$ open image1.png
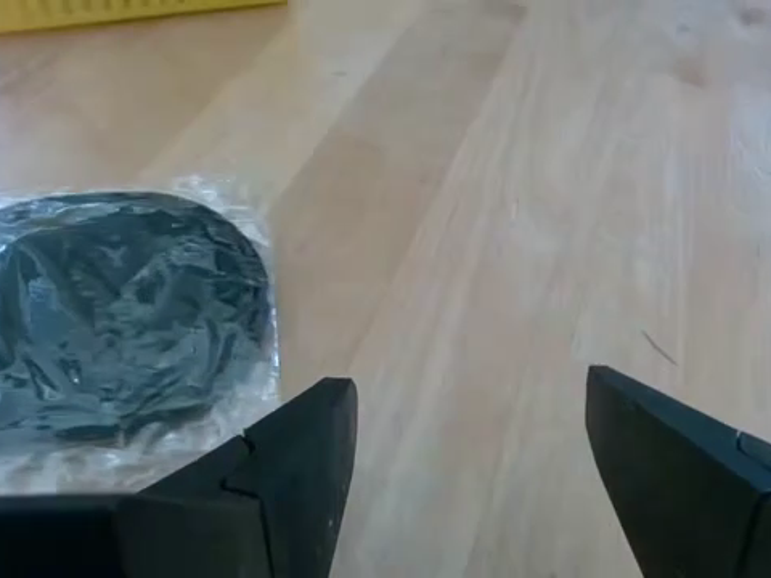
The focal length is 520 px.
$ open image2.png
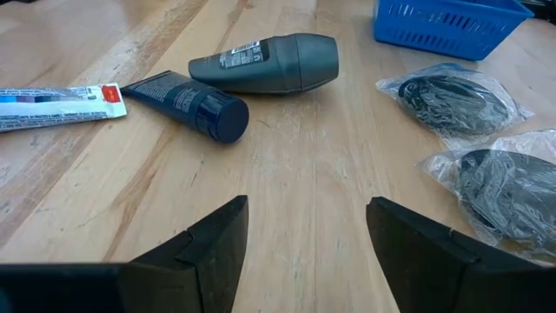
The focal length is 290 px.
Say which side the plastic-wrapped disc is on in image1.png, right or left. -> left
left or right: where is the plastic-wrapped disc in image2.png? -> right
